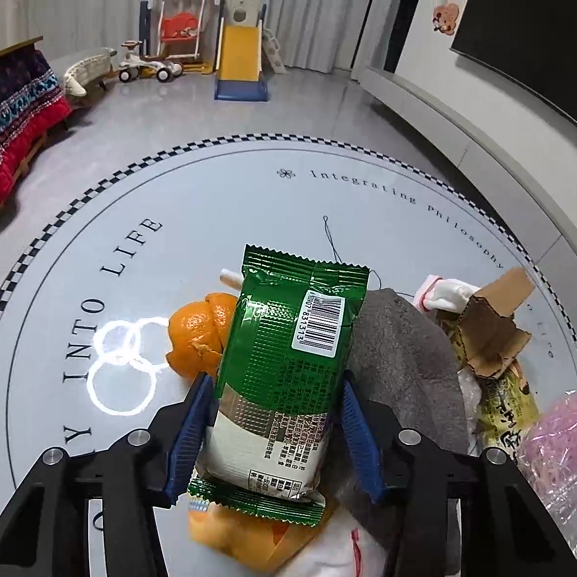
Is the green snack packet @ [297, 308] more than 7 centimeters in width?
no
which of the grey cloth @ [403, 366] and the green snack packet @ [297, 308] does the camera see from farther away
the grey cloth
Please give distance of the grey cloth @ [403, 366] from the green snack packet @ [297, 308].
8.6 centimeters
